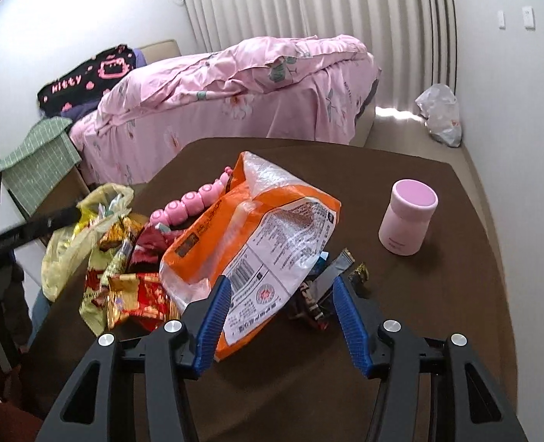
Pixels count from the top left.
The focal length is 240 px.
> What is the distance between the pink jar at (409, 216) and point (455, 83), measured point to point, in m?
About 2.10 m
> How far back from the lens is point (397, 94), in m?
About 1.69 m
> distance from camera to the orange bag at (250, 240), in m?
About 0.19 m
